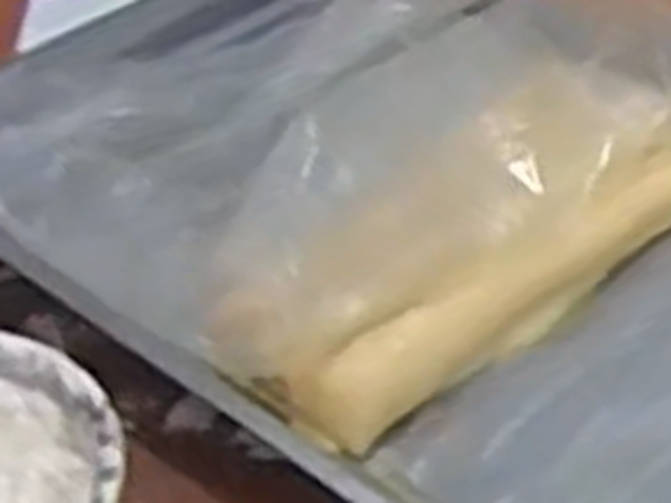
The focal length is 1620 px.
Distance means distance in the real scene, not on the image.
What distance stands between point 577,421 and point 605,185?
16.4 cm

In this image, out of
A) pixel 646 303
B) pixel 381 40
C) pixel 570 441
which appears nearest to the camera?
pixel 570 441

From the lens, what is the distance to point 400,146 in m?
0.865

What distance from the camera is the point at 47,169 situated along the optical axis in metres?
0.971

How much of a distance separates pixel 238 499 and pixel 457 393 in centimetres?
12.9

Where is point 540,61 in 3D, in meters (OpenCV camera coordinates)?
(0.125, -0.116, 0.982)

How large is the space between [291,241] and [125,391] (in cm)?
11.8

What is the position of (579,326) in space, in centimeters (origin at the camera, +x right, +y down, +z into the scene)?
(13.3, 4.1, 87.1)

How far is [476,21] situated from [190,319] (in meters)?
0.295

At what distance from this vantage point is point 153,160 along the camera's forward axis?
1.010m

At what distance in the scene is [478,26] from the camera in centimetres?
102.2

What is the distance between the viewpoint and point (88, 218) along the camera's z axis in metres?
0.987

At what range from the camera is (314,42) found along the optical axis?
1.057 metres

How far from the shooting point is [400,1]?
3.429ft

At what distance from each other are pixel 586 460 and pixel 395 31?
0.350 metres

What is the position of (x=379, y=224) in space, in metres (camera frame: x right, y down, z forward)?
(0.023, -0.014, 0.851)

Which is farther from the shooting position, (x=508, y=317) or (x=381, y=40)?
(x=381, y=40)

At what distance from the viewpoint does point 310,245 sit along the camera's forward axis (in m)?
0.846

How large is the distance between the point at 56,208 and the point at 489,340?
11.17 inches

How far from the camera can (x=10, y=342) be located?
0.788 m

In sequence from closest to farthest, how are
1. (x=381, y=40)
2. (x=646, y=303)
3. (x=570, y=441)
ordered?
(x=570, y=441) < (x=646, y=303) < (x=381, y=40)

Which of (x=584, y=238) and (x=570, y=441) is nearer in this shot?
(x=570, y=441)
